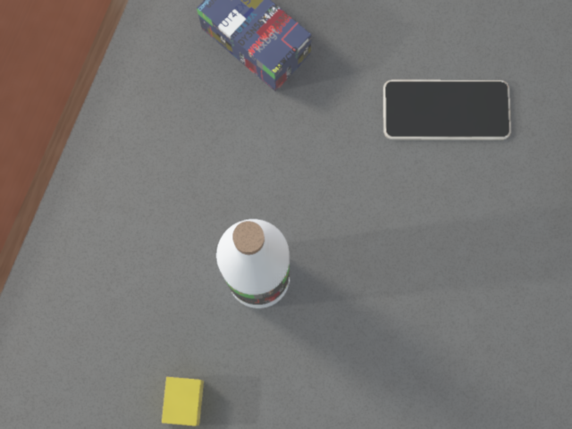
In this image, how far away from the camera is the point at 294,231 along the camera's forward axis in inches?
49.14

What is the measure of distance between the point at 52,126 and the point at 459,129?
37.70 inches

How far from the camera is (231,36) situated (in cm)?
122.2

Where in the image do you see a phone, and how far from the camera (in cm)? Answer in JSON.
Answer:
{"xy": [447, 110], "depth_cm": 126.8}

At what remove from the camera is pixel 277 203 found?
49.40 inches

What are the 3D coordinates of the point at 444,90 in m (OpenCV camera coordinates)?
(0.201, -0.157, 1.273)

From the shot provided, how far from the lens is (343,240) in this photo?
4.086 feet

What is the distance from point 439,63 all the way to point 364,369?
402 mm

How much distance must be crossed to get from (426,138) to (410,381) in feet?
0.99

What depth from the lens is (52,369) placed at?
121.8 centimetres

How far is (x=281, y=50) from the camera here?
1.22 meters

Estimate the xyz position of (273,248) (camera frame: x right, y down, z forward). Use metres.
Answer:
(-0.013, 0.034, 1.018)

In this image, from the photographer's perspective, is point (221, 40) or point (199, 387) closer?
point (199, 387)

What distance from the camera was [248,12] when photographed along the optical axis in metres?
1.23

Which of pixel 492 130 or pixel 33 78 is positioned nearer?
pixel 492 130

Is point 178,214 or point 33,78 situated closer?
point 178,214

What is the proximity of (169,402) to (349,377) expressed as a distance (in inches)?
8.56

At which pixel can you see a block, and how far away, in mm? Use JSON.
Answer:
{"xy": [182, 401], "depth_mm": 1170}

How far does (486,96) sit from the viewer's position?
50.03 inches
